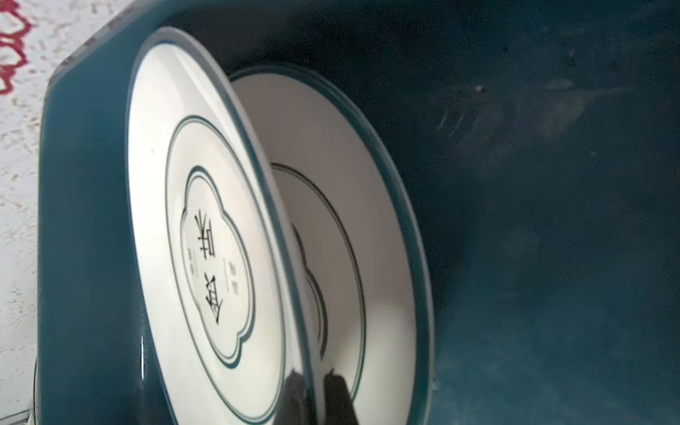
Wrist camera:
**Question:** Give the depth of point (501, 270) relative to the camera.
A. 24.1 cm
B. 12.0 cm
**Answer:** B

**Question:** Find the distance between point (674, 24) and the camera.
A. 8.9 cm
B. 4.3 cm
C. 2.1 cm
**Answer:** A

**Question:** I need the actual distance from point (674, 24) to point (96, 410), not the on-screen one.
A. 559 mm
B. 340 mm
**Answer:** B

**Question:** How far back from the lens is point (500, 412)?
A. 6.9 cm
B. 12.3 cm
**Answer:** B

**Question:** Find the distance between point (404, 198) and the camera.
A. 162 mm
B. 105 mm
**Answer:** B

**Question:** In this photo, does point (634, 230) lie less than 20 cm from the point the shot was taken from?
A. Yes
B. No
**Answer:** A

